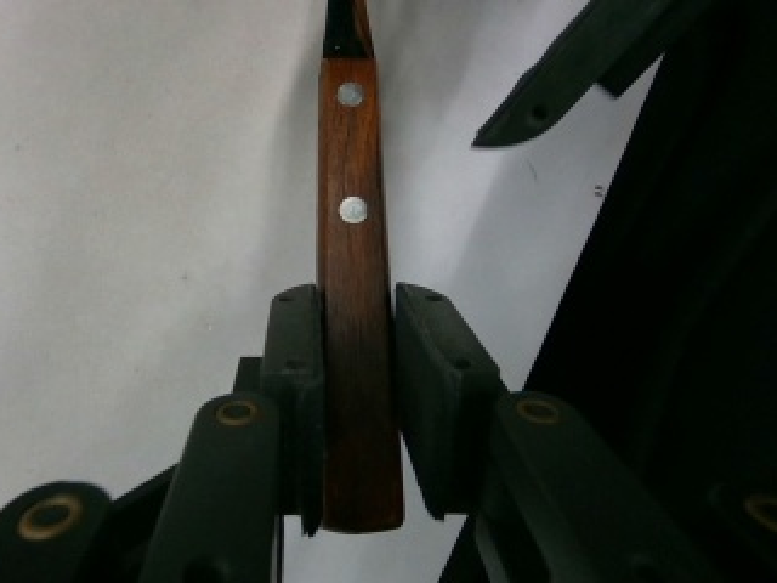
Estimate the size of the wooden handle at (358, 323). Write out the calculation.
Actual size ≈ 8.3 cm
Edge pixels: (353, 58), (363, 530)
Size in the image = √((363 - 353)² + (530 - 58)²) = 472 px
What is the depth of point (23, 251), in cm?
13.5
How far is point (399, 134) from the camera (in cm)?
13.5
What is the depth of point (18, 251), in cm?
13.5
